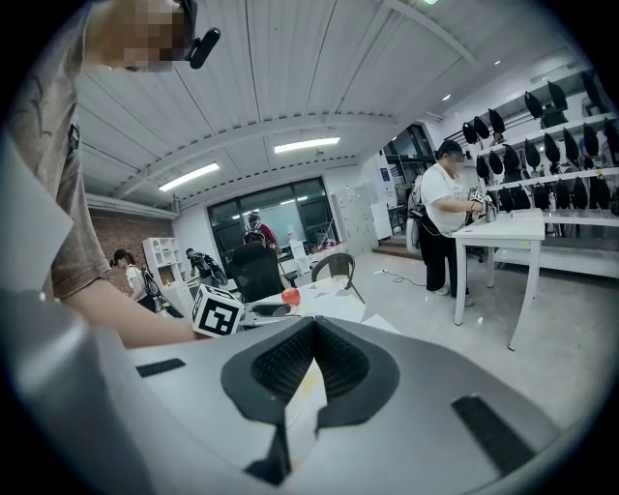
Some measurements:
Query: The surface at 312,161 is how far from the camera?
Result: The camera is 372 cm from the surface at 312,161.
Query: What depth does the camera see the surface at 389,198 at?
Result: Roughly 432 cm from the viewpoint.
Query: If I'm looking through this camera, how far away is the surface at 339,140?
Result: 291 cm.
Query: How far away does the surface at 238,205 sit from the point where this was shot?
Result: 364 cm from the camera.
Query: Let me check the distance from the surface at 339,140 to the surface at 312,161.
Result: Roughly 102 cm in a straight line.
